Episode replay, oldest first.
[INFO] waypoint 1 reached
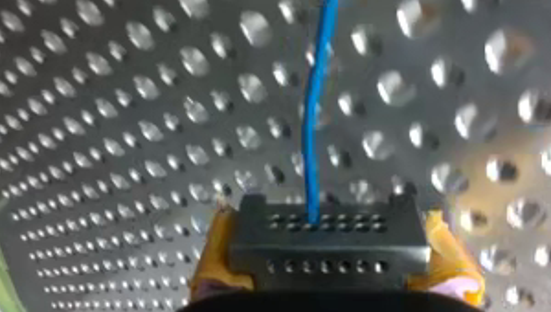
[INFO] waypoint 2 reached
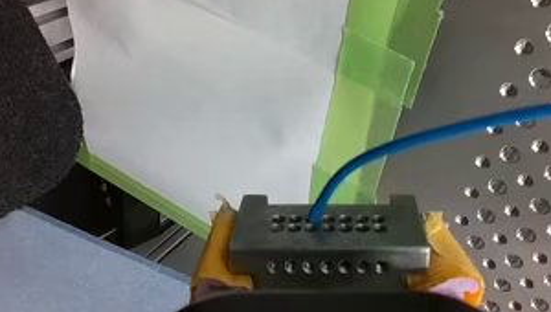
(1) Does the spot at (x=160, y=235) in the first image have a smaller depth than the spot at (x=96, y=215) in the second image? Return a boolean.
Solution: true
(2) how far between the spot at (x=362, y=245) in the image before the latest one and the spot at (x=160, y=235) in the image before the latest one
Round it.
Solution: 15 cm
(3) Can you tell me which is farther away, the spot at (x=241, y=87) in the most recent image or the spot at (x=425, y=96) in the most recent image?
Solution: the spot at (x=241, y=87) in the most recent image
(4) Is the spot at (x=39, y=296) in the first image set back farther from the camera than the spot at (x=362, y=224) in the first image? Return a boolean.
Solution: true
